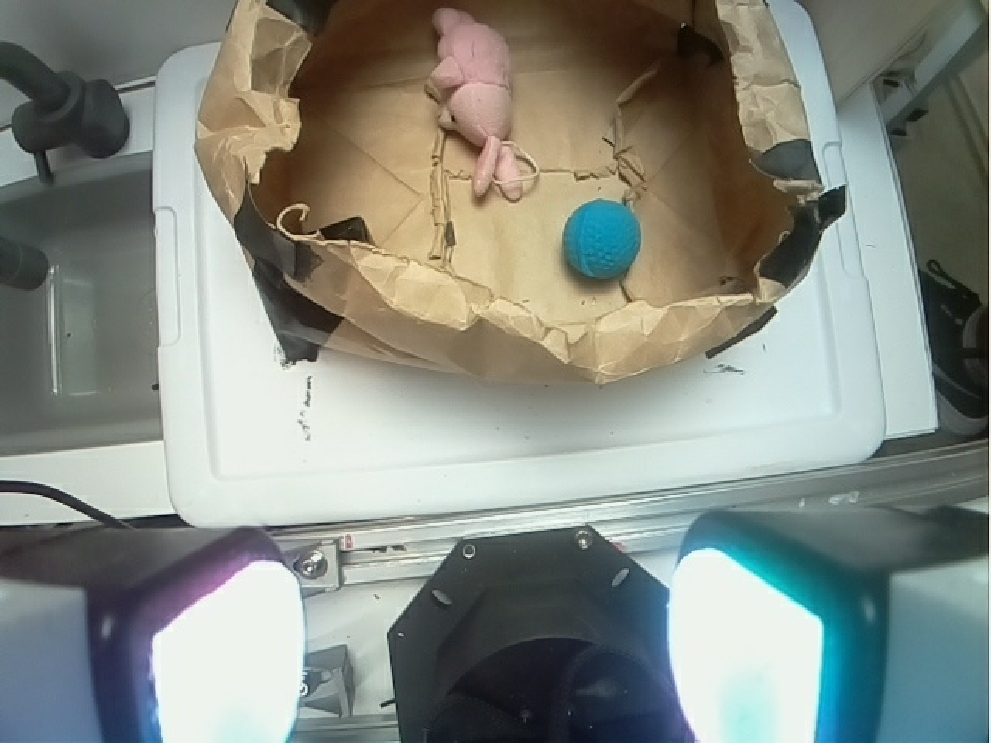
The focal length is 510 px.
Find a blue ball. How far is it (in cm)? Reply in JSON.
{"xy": [600, 239], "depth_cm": 26.3}
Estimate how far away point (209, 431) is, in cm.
29.4
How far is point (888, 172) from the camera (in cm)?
29.4
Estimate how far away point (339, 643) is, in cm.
28.2
